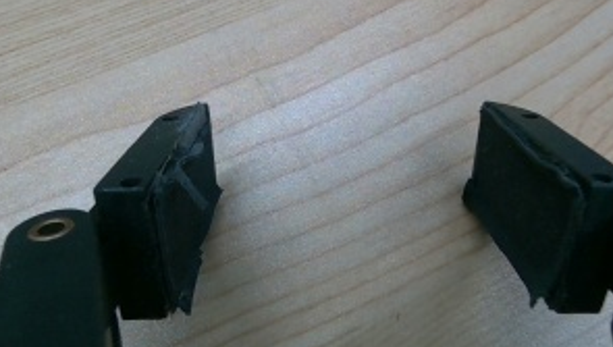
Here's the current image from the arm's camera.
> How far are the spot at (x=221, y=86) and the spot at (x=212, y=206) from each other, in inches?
approx. 1.4 inches
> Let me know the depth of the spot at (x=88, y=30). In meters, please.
approx. 0.130 meters
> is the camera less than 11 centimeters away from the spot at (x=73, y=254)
yep
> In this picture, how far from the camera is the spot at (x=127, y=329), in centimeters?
approx. 9.8 centimeters
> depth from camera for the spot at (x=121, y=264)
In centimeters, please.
approx. 7.2 centimeters
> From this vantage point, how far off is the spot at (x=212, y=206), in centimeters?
approx. 10.5 centimeters
